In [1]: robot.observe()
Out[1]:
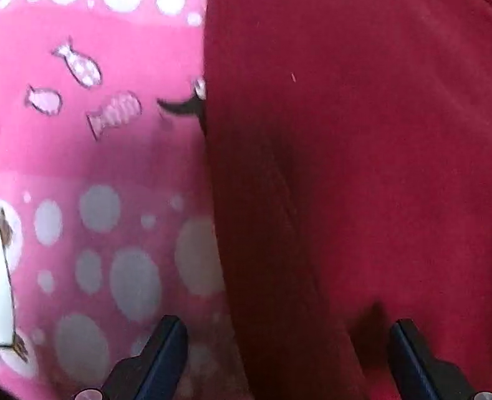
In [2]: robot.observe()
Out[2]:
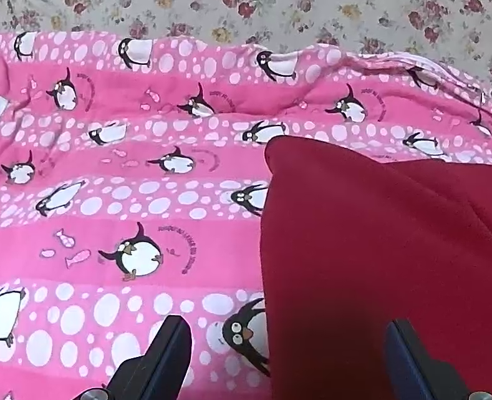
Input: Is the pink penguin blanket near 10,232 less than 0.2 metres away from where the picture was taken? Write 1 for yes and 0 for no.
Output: 0
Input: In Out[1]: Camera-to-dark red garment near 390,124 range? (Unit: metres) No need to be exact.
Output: 0.14 metres
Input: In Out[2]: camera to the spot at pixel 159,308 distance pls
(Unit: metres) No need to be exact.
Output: 0.23 metres
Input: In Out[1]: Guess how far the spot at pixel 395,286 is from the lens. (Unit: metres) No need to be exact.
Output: 0.13 metres
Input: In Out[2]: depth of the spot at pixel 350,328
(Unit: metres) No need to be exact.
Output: 0.16 metres
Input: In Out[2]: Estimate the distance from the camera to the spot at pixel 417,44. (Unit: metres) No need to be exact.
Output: 0.46 metres
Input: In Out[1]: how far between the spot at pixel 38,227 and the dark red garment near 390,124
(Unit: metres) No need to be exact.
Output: 0.13 metres
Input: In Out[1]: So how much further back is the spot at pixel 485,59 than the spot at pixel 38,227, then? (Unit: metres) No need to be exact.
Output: 0.08 metres
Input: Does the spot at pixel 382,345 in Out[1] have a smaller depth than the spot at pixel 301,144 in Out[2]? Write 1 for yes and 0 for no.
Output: 1
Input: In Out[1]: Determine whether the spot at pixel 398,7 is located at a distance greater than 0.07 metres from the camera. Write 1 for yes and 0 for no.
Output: 1
